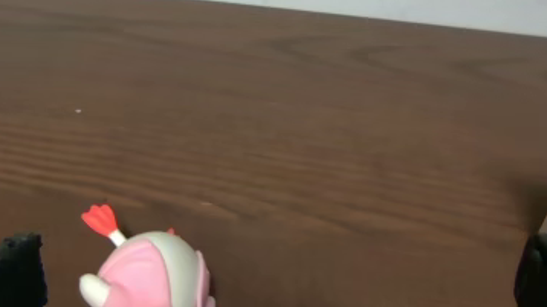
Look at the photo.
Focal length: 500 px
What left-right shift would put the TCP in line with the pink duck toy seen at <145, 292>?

Left by 6 cm

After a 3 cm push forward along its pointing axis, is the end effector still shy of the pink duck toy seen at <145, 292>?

Yes

